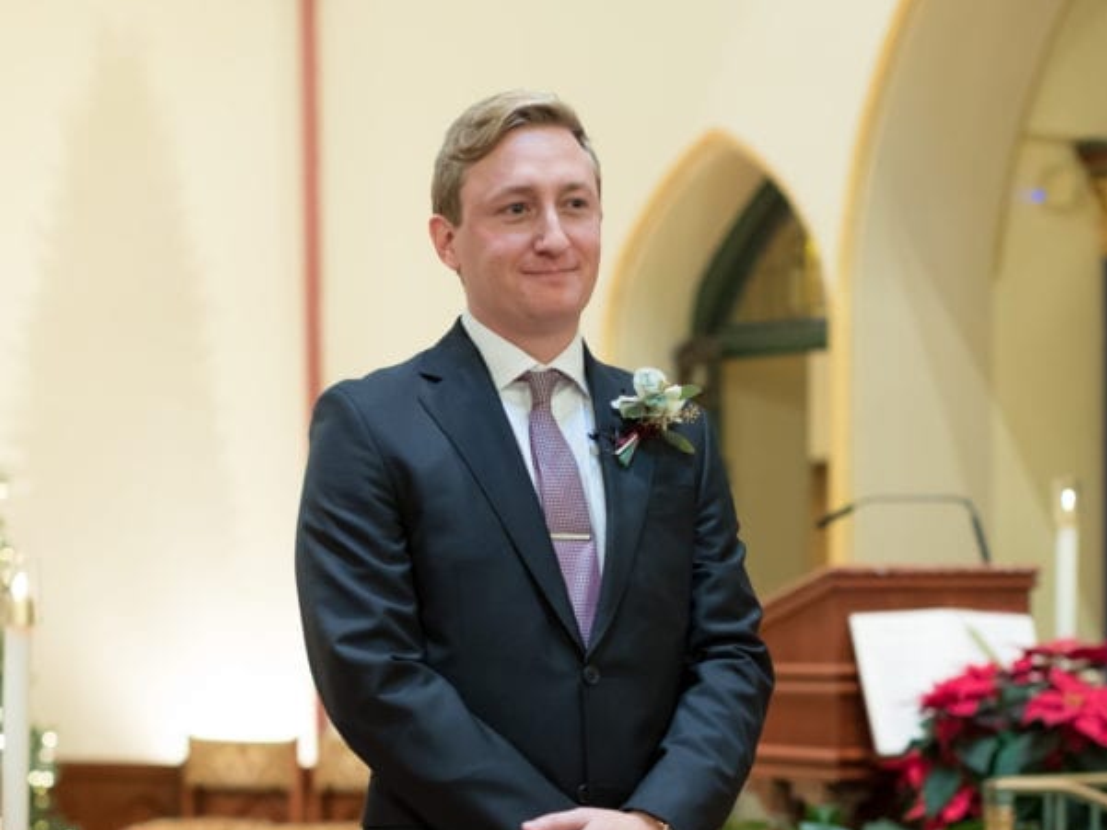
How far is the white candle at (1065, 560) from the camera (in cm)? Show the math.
Edges: (1066, 484), (1065, 639)
Physical size ~ 34.7 cm
Size in the image = sqrt((1066 - 1065)**2 + (639 - 484)**2) = 155 px
Focal length ~ 2530 px
Depth = focal length * physical size / size in the image = 2530 * 34.7 / 155 = 566.4 cm
